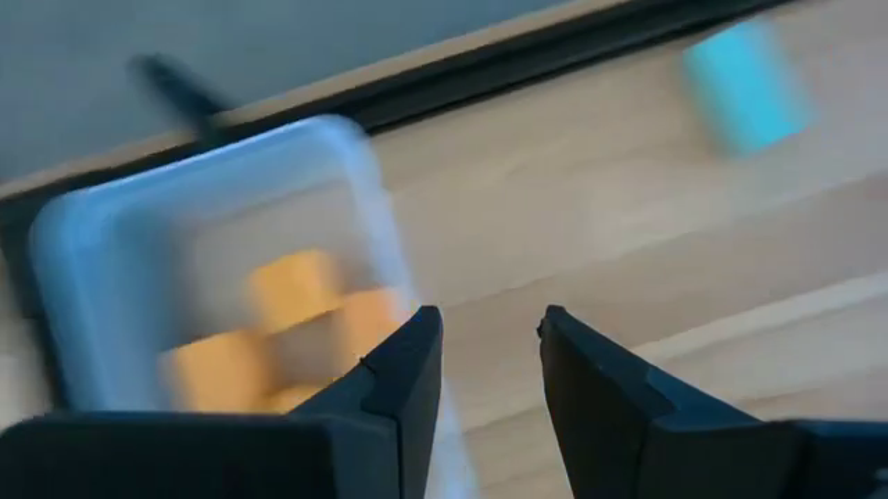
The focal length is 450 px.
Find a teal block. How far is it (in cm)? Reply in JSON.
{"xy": [747, 94], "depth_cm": 22.4}
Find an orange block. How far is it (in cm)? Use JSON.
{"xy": [294, 284], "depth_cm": 21.1}
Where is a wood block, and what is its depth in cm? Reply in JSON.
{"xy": [368, 316], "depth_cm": 21.8}
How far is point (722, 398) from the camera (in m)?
0.223
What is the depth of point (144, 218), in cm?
21.1
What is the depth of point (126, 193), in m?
0.187
